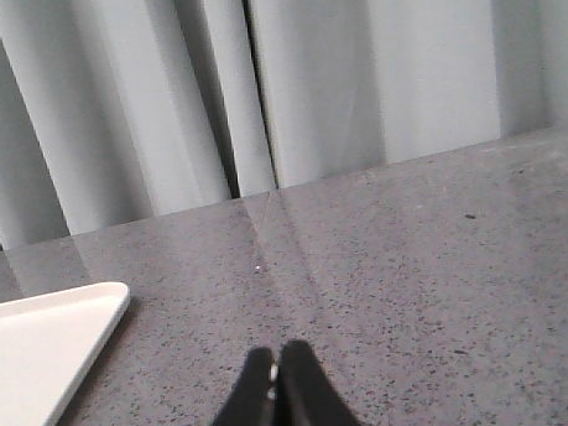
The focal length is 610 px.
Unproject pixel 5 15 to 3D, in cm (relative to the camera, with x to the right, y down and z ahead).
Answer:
(-27.3, -19.4, 60.3)

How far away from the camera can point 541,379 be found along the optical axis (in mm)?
267

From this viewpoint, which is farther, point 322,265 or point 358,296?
point 322,265

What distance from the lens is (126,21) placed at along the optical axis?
61.0cm

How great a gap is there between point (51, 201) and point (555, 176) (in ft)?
1.769

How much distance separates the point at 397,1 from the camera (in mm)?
625

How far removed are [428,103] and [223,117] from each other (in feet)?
0.713

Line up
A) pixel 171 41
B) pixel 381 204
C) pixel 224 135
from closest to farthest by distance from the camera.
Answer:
pixel 381 204, pixel 171 41, pixel 224 135

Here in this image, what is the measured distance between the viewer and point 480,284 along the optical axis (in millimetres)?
359

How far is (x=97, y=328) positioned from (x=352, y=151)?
35.6 cm

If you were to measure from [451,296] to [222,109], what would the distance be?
1.216 feet

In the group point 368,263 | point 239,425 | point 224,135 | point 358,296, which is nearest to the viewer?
point 239,425

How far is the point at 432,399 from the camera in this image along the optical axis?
27.2cm

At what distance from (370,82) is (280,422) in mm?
607

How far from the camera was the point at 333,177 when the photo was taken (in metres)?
0.645

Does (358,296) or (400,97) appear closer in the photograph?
(358,296)

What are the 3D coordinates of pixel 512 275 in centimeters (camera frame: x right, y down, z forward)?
(13.4, 3.7, 35.9)

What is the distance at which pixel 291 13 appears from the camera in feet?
1.984

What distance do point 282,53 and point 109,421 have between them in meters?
0.408

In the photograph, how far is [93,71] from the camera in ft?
2.154

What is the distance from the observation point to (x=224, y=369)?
0.336 m

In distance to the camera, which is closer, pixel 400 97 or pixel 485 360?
pixel 485 360

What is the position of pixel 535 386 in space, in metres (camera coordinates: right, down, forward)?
(0.108, 0.075, 0.264)
